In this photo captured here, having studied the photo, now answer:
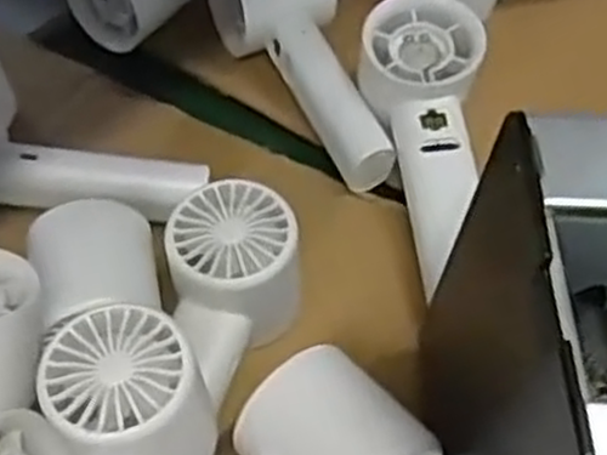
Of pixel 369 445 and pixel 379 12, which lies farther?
pixel 379 12

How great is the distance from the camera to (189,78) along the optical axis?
51.2cm

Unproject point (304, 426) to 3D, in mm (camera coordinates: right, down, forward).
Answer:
(0, 72, 324)

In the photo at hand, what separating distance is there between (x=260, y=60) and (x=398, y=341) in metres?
0.19

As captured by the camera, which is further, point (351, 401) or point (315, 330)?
point (315, 330)

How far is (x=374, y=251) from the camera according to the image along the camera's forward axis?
1.437 ft

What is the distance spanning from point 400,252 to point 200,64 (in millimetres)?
168

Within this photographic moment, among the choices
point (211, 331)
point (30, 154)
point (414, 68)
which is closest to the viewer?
point (211, 331)

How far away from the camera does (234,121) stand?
495mm

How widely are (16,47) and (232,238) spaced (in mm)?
226

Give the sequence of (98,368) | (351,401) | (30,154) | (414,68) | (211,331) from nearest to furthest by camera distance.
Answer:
(98,368) → (351,401) → (211,331) → (30,154) → (414,68)

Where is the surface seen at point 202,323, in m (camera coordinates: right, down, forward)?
(-0.042, 0.040, 0.371)

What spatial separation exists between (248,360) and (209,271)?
57 mm

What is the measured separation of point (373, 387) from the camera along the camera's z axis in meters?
0.34

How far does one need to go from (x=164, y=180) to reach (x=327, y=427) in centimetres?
15.4

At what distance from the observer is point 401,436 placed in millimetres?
323

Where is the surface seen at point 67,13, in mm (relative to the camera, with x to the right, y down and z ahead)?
(-140, -127, 526)

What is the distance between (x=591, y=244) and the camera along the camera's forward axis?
302 mm

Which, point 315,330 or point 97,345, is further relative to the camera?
point 315,330

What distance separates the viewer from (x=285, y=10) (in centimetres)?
48.8

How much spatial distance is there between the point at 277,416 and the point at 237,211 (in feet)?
0.31

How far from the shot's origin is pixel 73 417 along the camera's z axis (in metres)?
0.29

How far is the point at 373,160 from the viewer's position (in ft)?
1.48
